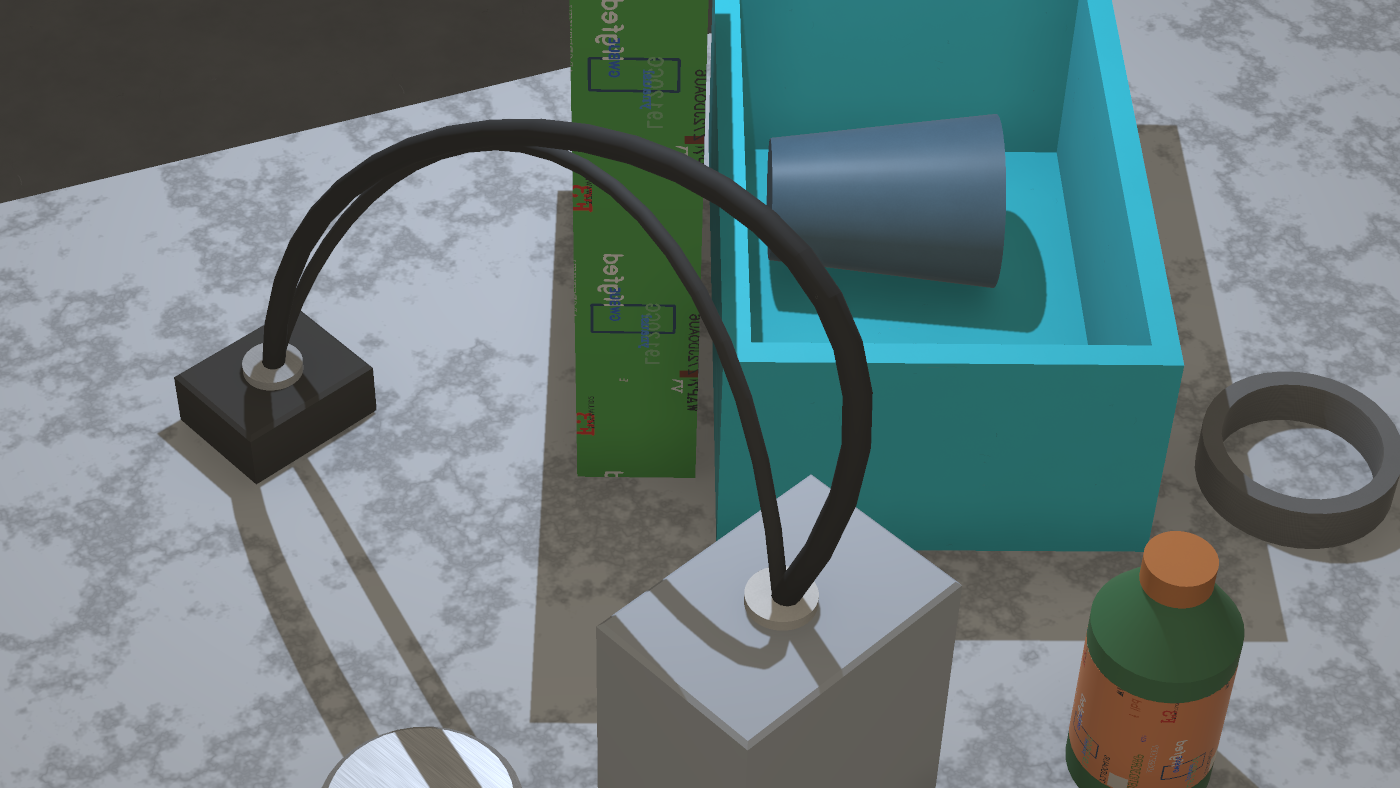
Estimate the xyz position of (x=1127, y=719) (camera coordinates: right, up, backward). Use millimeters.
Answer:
(175, -133, -1110)

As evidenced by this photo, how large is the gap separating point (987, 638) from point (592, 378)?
0.214m

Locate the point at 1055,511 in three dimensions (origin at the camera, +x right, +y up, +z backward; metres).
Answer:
(0.162, -0.054, -1.240)

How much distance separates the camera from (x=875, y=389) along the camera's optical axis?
1.185 m

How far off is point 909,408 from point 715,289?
0.151 meters

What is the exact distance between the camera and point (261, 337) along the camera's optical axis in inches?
51.35

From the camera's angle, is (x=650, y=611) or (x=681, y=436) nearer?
(x=650, y=611)

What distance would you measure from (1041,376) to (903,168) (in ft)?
0.615

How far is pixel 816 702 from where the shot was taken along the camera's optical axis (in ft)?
3.336

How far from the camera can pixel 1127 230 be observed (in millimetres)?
1247

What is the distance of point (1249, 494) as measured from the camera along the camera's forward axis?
4.116ft

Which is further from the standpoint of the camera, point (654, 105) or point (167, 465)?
point (167, 465)

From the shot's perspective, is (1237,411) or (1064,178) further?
(1064,178)

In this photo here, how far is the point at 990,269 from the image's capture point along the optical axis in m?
1.341

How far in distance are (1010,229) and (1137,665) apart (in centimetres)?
38.1

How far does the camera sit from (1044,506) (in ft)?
4.062

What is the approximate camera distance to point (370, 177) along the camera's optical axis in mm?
1148
